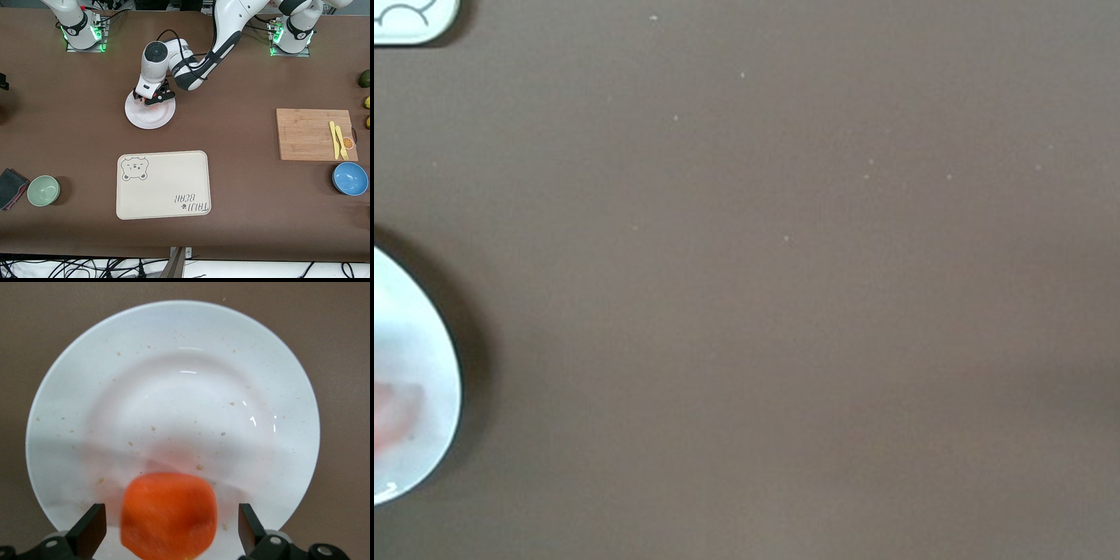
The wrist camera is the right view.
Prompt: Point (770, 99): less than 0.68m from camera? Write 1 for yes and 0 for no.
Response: 1

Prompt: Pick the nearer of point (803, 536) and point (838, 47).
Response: point (838, 47)

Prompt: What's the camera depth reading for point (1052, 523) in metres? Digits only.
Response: 0.590

